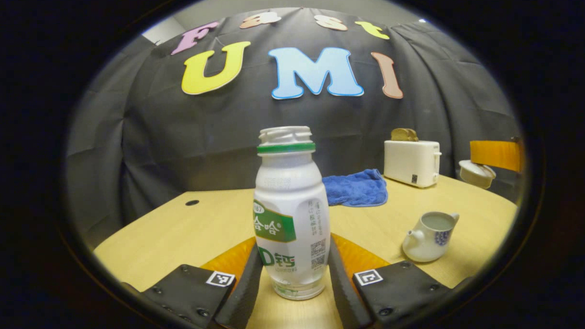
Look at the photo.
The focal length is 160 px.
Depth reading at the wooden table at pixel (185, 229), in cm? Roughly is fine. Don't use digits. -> twenty-nine centimetres
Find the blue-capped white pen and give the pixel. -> blue-capped white pen not found
